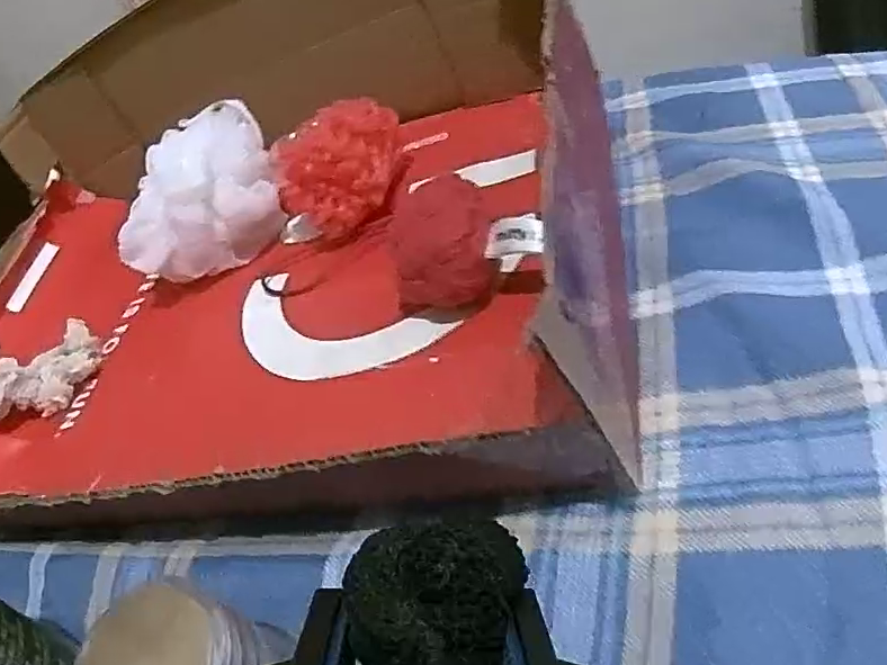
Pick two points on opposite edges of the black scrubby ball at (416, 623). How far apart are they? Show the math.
Physical size ≈ 2.5 cm
Opposite edges: (347, 623), (511, 623)
Size in pixels = 511 − 347 = 164 px
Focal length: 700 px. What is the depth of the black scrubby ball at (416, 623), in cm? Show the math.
Depth = focal length × physical size / size in pixels = 700 × 2.5 / 164 = 10.7 cm
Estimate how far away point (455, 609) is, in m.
0.103
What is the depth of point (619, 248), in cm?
22.0
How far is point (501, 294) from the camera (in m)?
0.244
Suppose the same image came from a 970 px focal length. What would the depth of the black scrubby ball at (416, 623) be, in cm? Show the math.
Depth = focal length × physical size / size in pixels = 970 × 2.5 / 164 = 14.8 cm
